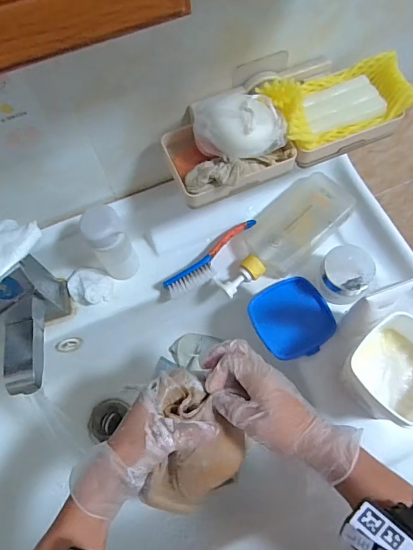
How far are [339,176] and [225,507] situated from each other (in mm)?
459

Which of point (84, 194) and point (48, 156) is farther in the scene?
point (84, 194)

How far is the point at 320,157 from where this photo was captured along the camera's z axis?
1.479 ft

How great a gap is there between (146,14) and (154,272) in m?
0.385

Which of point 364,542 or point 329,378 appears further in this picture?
point 329,378

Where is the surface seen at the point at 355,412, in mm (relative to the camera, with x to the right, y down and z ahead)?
(175, 161, 482)

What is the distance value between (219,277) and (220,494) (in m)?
0.280

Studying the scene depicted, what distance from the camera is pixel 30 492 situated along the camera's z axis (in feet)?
1.950

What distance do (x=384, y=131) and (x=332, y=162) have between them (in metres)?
0.103

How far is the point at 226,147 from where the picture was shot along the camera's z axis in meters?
0.401

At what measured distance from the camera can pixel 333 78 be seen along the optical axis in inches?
18.44

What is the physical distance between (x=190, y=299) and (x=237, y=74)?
0.992 ft

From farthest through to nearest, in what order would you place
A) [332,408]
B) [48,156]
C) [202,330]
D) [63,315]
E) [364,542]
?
[202,330], [63,315], [332,408], [48,156], [364,542]

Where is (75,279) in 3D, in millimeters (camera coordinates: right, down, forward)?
(-177, 7, 557)

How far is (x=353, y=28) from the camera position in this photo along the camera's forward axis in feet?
1.476

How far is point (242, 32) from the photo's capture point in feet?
1.308

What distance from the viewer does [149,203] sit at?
1.778 feet

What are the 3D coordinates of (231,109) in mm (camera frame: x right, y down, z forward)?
(24, -161, 401)

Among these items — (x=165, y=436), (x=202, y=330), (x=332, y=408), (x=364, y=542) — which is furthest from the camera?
(x=202, y=330)

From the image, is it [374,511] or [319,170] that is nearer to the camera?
[374,511]

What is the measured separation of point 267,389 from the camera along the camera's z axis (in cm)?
38.4

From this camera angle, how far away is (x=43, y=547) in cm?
33.1

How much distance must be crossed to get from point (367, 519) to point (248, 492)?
0.789ft
